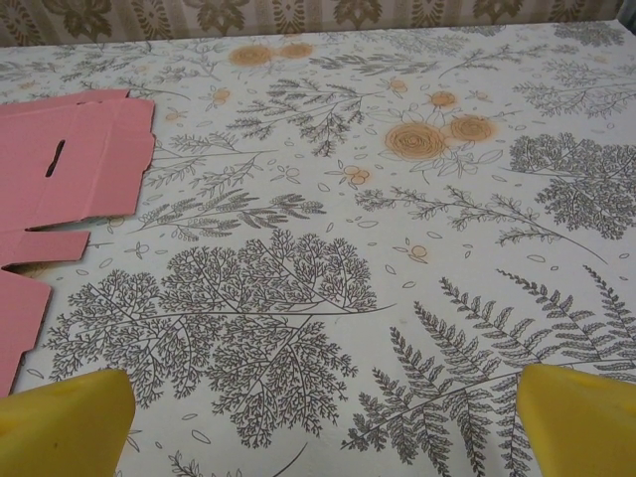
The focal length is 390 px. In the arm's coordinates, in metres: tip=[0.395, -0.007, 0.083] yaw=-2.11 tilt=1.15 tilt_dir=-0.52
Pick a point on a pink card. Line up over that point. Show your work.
Pink card: pixel (76, 154)
Where the gripper would land: (333, 452)
Offset right in the image ≈ -0.169 m
Offset up in the image ≈ 0.181 m
Image right, in the arm's axes = (cos(yaw), sin(yaw)) = (cos(-2.11), sin(-2.11)) = (-0.513, -0.858)
Image up, in the arm's axes = (-sin(yaw), cos(yaw)) = (0.858, -0.513)
Move = offset right × image right + offset up × image up = -0.169 × (-0.513, -0.858) + 0.181 × (0.858, -0.513) = (0.242, 0.052) m
Goal = tip + move = (0.395, -0.007) + (0.242, 0.052) = (0.637, 0.045) m
Length of the move = √(0.242² + 0.052²) = 0.248 m
Lined up before moving (within 0.02 m)? 0.248 ≥ 0.02, so no
